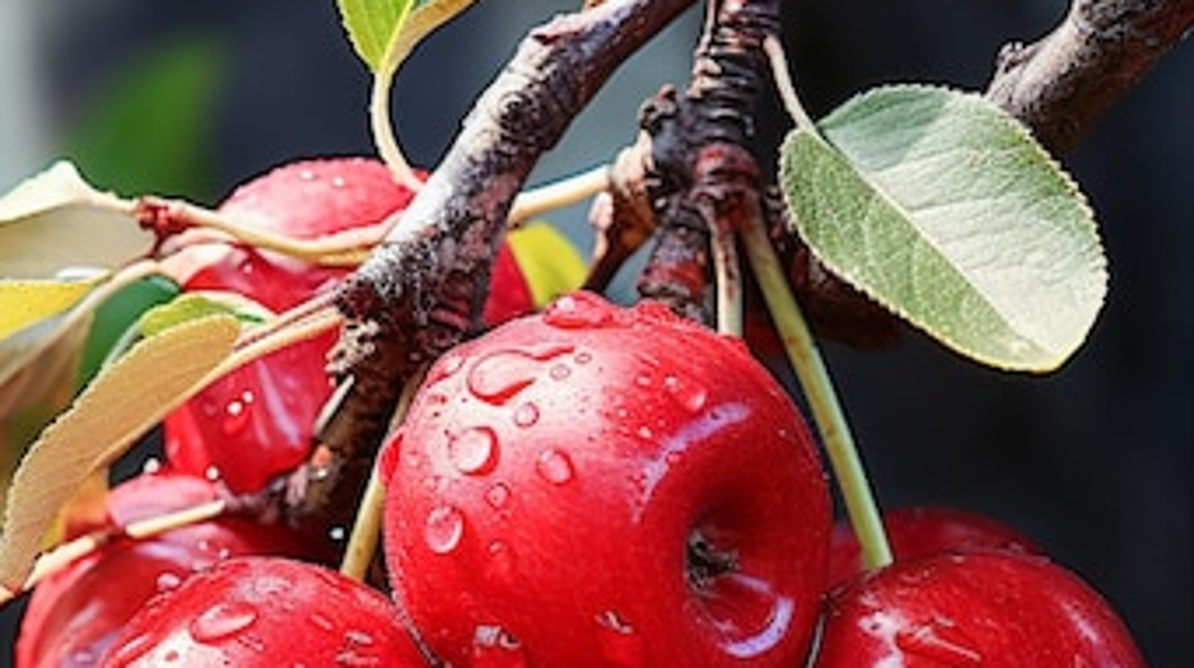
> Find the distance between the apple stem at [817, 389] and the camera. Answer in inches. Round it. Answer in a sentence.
The distance from the camera to the apple stem at [817, 389] is 18 in.
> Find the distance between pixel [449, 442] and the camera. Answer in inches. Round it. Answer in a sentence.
The distance from the camera to pixel [449, 442] is 16 in.
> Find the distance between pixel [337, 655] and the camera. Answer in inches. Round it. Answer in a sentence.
The distance from the camera to pixel [337, 655] is 17 in.
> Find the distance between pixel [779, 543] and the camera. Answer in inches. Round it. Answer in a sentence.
The distance from the camera to pixel [779, 543] is 17 in.
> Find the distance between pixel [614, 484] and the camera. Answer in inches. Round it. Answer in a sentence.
The distance from the camera to pixel [614, 484] is 16 in.
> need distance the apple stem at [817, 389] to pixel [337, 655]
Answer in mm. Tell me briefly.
Straight-line distance, the apple stem at [817, 389] to pixel [337, 655]: 68 mm.
